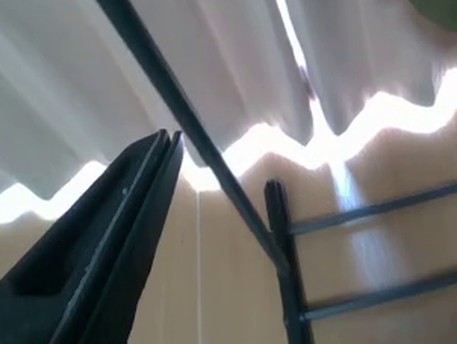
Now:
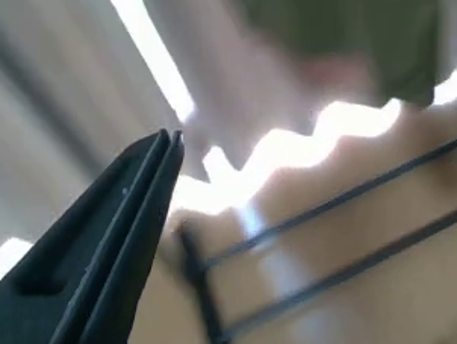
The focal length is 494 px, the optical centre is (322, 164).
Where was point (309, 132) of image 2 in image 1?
[430, 100]
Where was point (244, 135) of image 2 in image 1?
[354, 92]
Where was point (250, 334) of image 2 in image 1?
[332, 318]
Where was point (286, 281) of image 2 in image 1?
[378, 267]
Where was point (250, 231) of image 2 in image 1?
[344, 200]
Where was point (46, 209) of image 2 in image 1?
[133, 140]
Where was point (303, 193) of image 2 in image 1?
[410, 167]
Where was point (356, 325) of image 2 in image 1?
[452, 336]
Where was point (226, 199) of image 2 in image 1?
[322, 158]
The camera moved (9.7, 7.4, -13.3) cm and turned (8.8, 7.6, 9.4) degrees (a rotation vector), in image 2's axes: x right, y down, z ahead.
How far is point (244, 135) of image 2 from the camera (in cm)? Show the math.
Match in image 1: (354, 92)
Lens distortion: small
Without the rotation = (354, 92) rotated by (-8.8, -7.6, -9.4) degrees = (283, 169)
Disparity in x = 283 - 244 = 39 px
Pixels from centre = 283 - 322 = -39 px
Depth = (focal length * move right - pixels from centre * move ahead) / disparity = (494 * 9.7 - (-39) * (-13.3)) / 39 = (4791.8 - 518.7) / 39 = 4273.1 / 39 = 109.6 cm
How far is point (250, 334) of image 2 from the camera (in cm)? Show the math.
Match in image 1: (332, 318)
Lens distortion: small
Without the rotation = (332, 318) rotated by (-8.8, -7.6, -9.4) degrees = (298, 408)
Disparity in y = 408 - 334 = 74 px
Pixels from centre = 408 - 164 = 244 px
Depth = (focal length * move down - pixels from centre * move ahead) / disparity = (494 * 7.4 - 244 * (-13.3)) / 74 = (3655.6 - (-3245.2)) / 74 = 6900.8 / 74 = 93.3 cm
